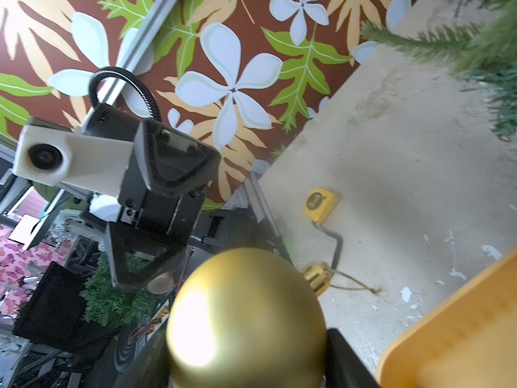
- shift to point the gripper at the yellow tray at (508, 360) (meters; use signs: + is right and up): [+0.240, -0.143]
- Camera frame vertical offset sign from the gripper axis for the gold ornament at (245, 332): up
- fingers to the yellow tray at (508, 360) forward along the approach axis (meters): 0.091
